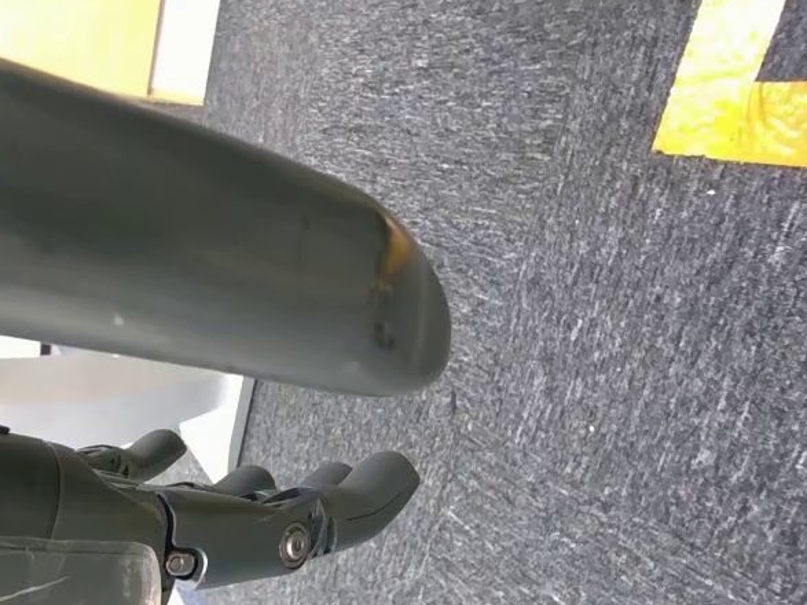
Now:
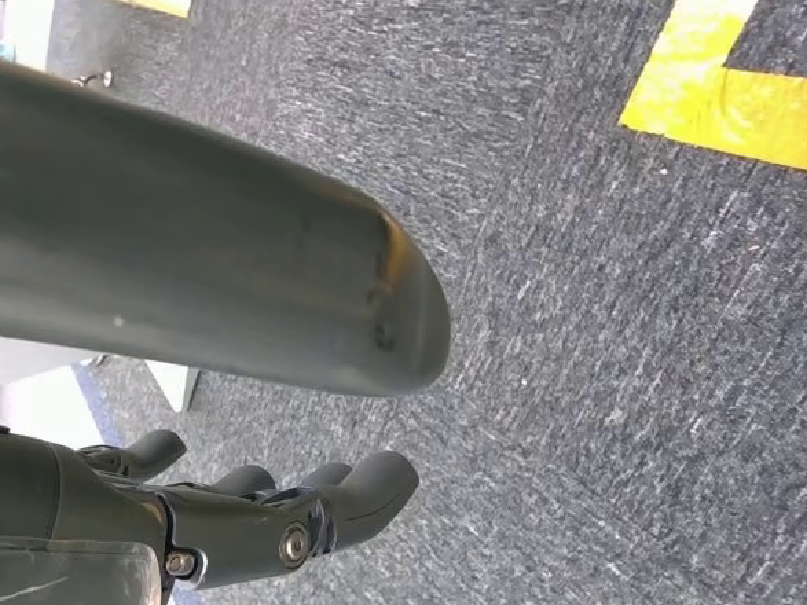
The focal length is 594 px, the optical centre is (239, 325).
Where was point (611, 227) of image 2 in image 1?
[662, 255]
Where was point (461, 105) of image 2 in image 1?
[483, 152]
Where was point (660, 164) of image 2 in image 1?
[706, 185]
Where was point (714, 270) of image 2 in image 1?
[788, 287]
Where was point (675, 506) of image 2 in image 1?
[796, 556]
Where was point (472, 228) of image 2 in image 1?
[511, 273]
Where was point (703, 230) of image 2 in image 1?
[767, 247]
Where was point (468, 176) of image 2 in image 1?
[499, 221]
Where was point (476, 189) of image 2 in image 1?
[510, 233]
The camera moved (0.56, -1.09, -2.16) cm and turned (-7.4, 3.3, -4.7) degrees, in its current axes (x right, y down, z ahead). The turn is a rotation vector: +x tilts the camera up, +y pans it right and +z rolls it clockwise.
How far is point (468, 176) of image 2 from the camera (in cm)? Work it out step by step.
Same point in image 1: (499, 221)
Lens distortion: small
With the camera's turn undone = (499, 221) rotated by (7.4, -3.3, 4.7) degrees = (477, 164)
Parallax in y = 164 - 176 = -12 px
Pixels from centre = 164 - 325 = -161 px
Depth = (focal length · move down - pixels from centre · move ahead) / parallax = (594 · (-1.09) - (-161) · (-2.16)) / (-12) = (-647.46 - 347.76) / (-12) = -995.22 / (-12) = 82.9 cm
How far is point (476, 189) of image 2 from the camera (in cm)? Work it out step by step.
Same point in image 1: (510, 233)
Lens distortion: small
With the camera's turn undone = (510, 233) rotated by (7.4, -3.3, 4.7) degrees = (486, 177)
Parallax in y = 177 - 189 = -12 px
Pixels from centre = 177 - 325 = -148 px
Depth = (focal length · move down - pixels from centre · move ahead) / parallax = (594 · (-1.09) - (-148) · (-2.16)) / (-12) = (-647.46 - 319.68) / (-12) = -967.14 / (-12) = 80.6 cm
